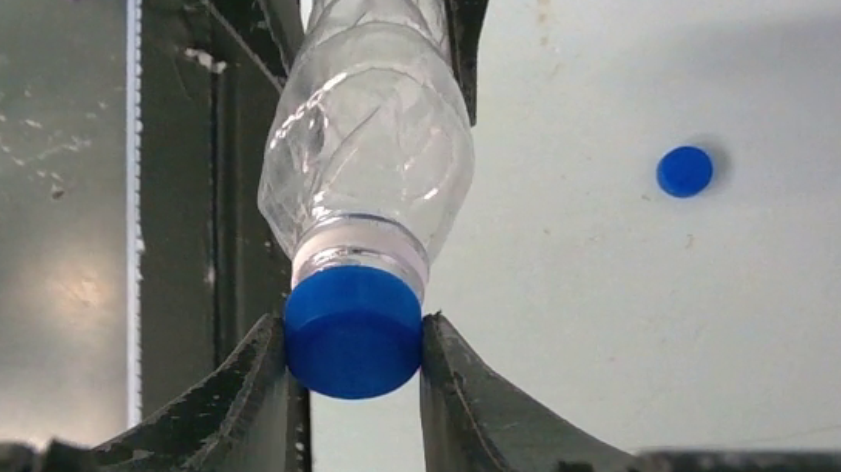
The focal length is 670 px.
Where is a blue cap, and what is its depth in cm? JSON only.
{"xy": [351, 306], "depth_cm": 13.1}
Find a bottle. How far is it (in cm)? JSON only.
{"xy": [369, 159], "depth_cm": 17.1}
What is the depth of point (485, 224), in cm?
43.0
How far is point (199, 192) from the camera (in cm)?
47.3
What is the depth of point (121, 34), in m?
0.500
